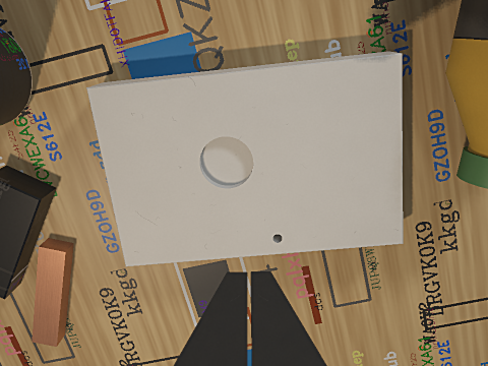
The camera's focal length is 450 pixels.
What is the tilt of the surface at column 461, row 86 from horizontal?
79 deg
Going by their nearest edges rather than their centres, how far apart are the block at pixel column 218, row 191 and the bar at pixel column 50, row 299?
4 cm
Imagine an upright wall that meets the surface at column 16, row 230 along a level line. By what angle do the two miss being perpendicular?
0 deg
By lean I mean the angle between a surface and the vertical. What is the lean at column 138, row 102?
90 deg
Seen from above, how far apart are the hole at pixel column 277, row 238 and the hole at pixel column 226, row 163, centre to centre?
5 cm
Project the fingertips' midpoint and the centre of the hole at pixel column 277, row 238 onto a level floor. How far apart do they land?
4 cm
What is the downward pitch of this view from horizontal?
71 deg
